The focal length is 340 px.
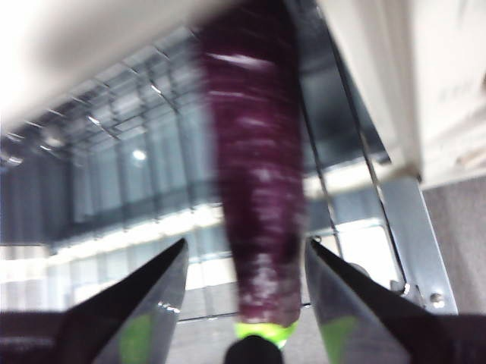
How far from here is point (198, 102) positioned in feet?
0.839

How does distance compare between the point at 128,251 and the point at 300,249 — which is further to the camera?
the point at 128,251

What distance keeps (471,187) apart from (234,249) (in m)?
0.146

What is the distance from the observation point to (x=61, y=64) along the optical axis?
185 mm

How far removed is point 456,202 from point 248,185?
0.450 ft

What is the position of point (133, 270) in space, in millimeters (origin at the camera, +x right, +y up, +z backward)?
(-82, -64, -244)

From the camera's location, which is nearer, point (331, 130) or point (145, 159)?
point (331, 130)

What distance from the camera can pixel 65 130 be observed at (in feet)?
0.961

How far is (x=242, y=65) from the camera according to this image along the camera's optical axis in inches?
4.79

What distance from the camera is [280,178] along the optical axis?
12.3cm

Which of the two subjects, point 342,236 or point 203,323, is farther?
point 203,323

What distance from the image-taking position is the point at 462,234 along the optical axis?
0.190 m

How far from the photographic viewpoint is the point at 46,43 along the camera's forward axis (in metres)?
0.163

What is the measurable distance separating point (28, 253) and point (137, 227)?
0.266 feet

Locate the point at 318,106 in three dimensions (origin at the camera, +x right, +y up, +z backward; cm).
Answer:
(3.6, 3.8, -17.7)

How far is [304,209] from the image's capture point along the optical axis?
0.134 metres

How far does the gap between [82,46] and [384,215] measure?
6.84 inches
